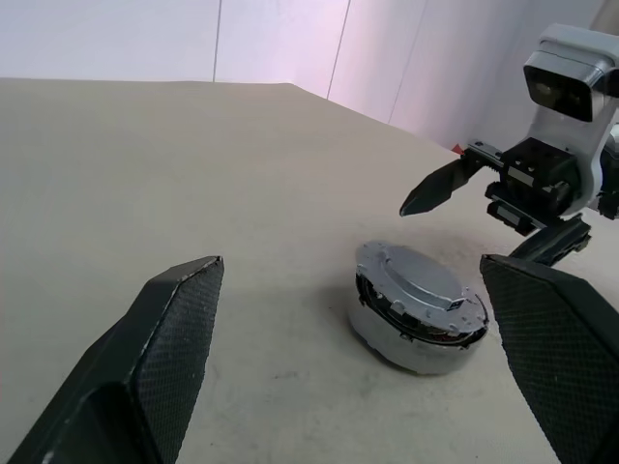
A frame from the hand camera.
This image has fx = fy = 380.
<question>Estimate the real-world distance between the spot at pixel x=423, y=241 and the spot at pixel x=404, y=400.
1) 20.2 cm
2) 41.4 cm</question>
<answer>1</answer>
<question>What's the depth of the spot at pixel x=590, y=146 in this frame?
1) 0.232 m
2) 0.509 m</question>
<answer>1</answer>
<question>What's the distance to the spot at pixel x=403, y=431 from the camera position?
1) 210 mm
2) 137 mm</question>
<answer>1</answer>
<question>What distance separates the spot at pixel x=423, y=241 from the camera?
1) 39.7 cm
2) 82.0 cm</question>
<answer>1</answer>
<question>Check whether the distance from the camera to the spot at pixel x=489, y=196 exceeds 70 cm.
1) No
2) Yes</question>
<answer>1</answer>
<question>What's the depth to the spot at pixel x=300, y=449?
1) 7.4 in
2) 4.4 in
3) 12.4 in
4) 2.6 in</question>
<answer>1</answer>
